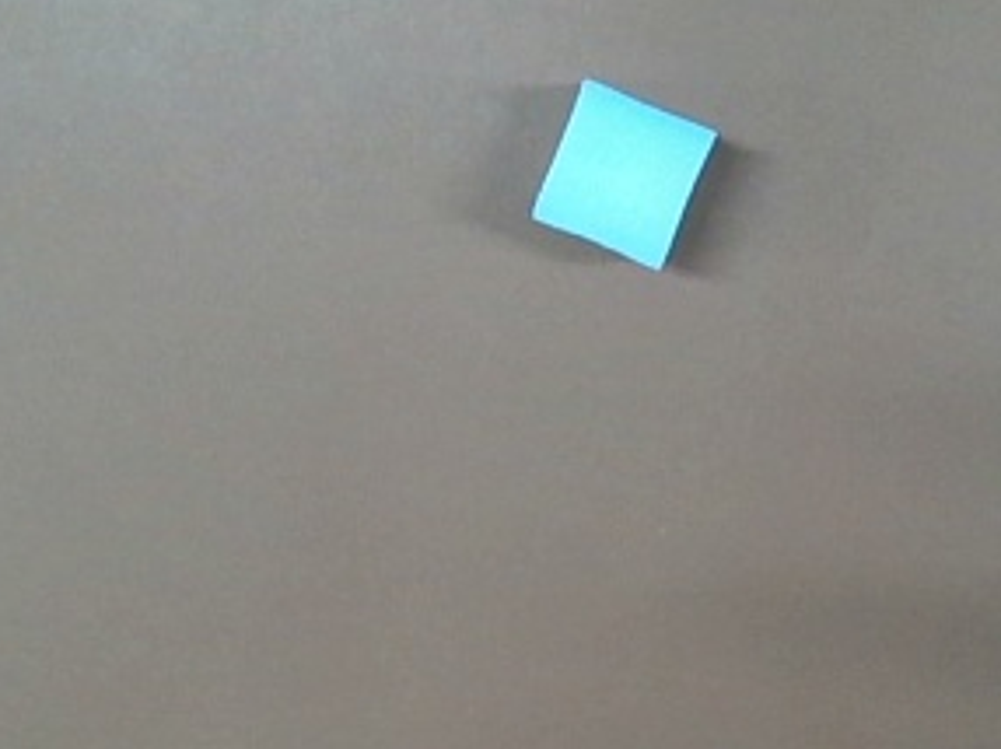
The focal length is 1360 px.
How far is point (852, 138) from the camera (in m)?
0.616
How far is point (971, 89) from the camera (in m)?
0.608
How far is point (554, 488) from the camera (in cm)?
65.9
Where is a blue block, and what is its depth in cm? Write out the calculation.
Position in the image: (624, 173)
Edges: (597, 242), (650, 105)
Size in pixels = sqrt((650 - 597)^2 + (242 - 105)^2) = 147 px
Actual size: about 6.0 cm
Depth = focal length * actual size / size in pixels = 1360 * 6.0 / 147 = 55.5 cm
